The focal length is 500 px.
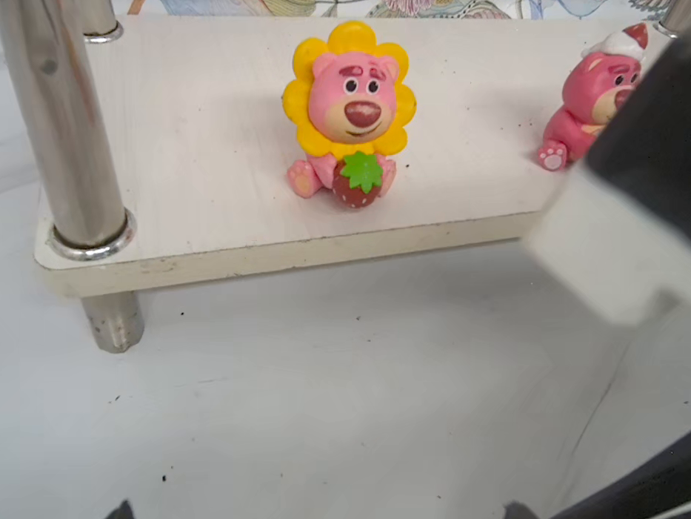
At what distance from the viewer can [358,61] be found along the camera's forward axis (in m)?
0.196

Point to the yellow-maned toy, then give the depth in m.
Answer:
[349, 117], 0.196 m

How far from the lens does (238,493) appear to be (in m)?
0.202

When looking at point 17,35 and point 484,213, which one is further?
point 484,213

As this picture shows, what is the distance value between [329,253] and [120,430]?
0.114 m

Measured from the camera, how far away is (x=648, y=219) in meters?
0.093

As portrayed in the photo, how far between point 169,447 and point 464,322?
0.163 m

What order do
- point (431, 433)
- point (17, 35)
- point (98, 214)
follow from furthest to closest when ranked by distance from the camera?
point (431, 433) > point (98, 214) > point (17, 35)

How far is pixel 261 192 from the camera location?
22.1 centimetres

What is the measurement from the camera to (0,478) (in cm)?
18.9

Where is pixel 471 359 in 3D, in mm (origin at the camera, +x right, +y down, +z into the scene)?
(65, 49, 266)

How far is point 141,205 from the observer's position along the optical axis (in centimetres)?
20.4

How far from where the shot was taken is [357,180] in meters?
0.200

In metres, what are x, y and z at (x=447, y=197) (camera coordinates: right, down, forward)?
(0.048, -0.028, 0.241)

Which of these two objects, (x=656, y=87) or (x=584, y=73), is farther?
(x=584, y=73)

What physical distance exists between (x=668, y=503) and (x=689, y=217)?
9.2 cm

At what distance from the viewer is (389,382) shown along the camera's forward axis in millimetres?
248

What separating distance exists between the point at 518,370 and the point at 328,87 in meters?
0.167
